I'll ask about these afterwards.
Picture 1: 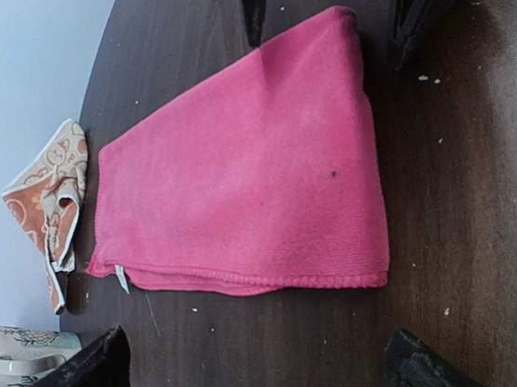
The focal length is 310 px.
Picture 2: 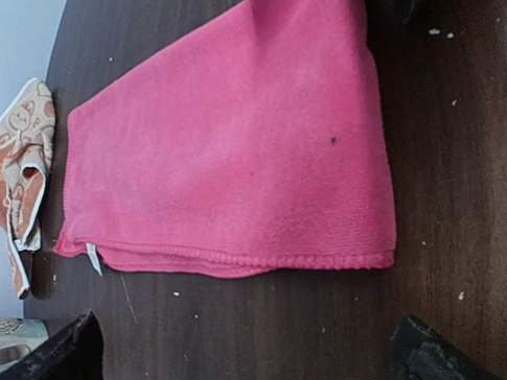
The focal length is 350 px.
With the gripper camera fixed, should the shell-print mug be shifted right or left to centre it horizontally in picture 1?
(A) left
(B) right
B
